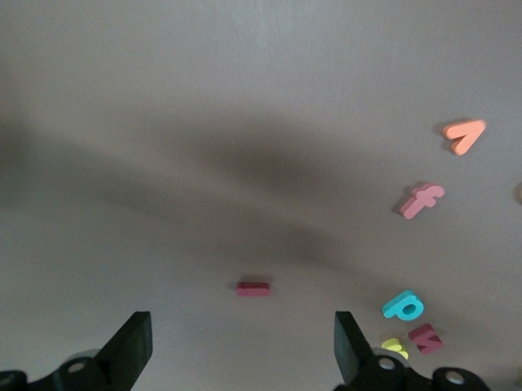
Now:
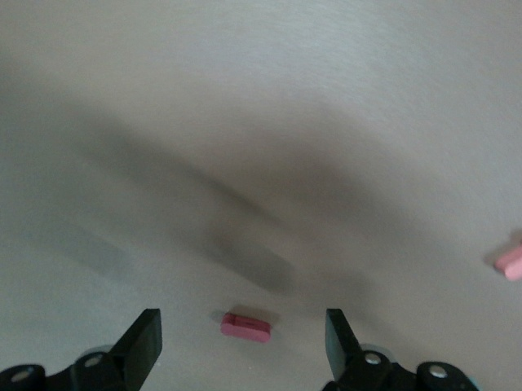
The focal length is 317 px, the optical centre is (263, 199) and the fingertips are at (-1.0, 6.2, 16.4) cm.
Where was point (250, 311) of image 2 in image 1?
[253, 277]
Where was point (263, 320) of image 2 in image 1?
[263, 281]
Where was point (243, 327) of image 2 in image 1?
[250, 289]
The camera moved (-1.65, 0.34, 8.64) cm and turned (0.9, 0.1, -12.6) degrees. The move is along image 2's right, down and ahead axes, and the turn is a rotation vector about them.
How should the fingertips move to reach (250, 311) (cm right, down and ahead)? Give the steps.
Same point in image 1: (253, 277)
Lens distortion: small
Without the rotation = (253, 277) rotated by (-0.9, -0.1, 12.6) degrees = (235, 278)
Disparity in y = 278 - 311 = -33 px
Pixels from centre = 278 - 199 = 79 px
Depth = (focal length × move down - pixels from centre × move ahead) / disparity = (317 × 0.34 - 79 × 8.64) / (-33) = (107.78 - 682.56) / (-33) = -574.78 / (-33) = 17.4 cm
Right of the camera = (x - centre x) × depth / focal length = (250 - 263) × 17.4 / 317 = -0.7 cm
Down from the camera = (y - centre y) × depth / focal length = (311 - 199) × 17.4 / 317 = 6.1 cm
From the fingertips = (right, down, depth) - fingertips = (-0.7, 6.1, 17.4) - (-1.0, 6.2, 16.4) = (0.3, -0.1, 1.0) cm
Between the fingers? maybe
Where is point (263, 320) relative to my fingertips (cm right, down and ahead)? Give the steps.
Same point in image 1: (263, 281)
Lens distortion: small
Without the rotation = (263, 281) rotated by (-0.9, -0.1, 12.6) degrees = (244, 284)
Disparity in y = 284 - 320 = -36 px
Pixels from centre = 284 - 199 = 85 px
Depth = (focal length × move down - pixels from centre × move ahead) / disparity = (317 × 0.34 - 85 × 8.64) / (-36) = (107.78 - 734.4) / (-36) = -626.62 / (-36) = 17.4 cm
Right of the camera = (x - centre x) × depth / focal length = (263 - 263) × 17.4 / 317 = 0.0 cm
Down from the camera = (y - centre y) × depth / focal length = (320 - 199) × 17.4 / 317 = 6.6 cm
From the fingertips = (right, down, depth) - fingertips = (0.0, 6.6, 17.4) - (-1.0, 6.2, 16.4) = (1.0, 0.4, 1.0) cm
Between the fingers? maybe
